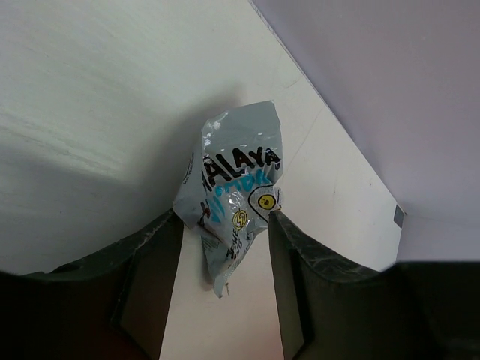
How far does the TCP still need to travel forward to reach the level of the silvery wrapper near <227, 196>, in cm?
1.3 cm
